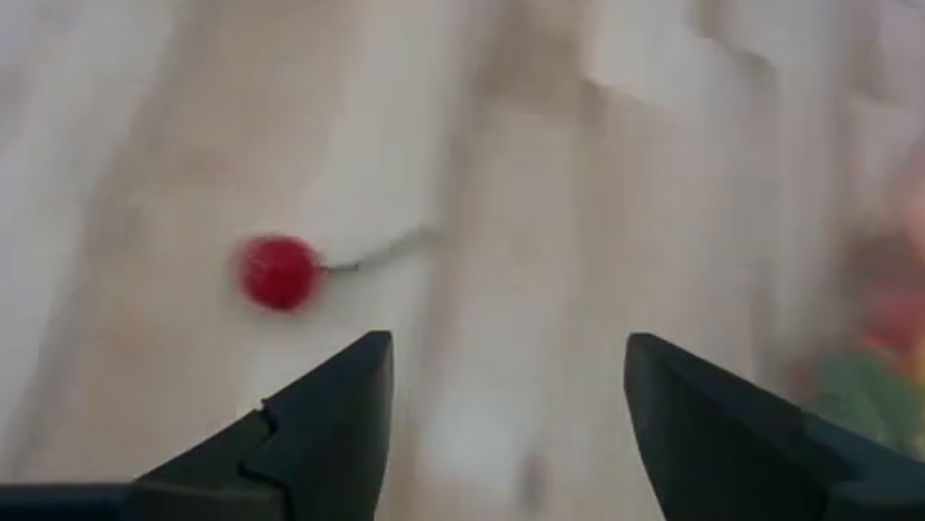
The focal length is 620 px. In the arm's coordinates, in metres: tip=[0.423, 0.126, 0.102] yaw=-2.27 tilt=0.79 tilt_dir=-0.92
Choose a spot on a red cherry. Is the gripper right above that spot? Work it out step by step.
Red cherry: pixel (279, 264)
Going straight down, the gripper lands at: (422, 429)
Error right in the picture ≈ -0.047 m
Error up in the picture ≈ 0.042 m
Picture right, in the arm's axes = (cos(yaw), sin(yaw)) = (cos(-2.27), sin(-2.27)) = (-0.644, -0.765)
Picture up, in the arm's axes = (-sin(yaw), cos(yaw)) = (0.765, -0.644)
Move = error right × picture right + error up × picture up = -0.047 × (-0.644, -0.765) + 0.042 × (0.765, -0.644) = (0.062, 0.009) m
New position = tip + move = (0.423, 0.126) + (0.062, 0.009) = (0.485, 0.135) m
Length of the move = √(0.062² + 0.009²) = 0.063 m
Lined up (within 0.02 m)? 0.063 ≥ 0.02, so no
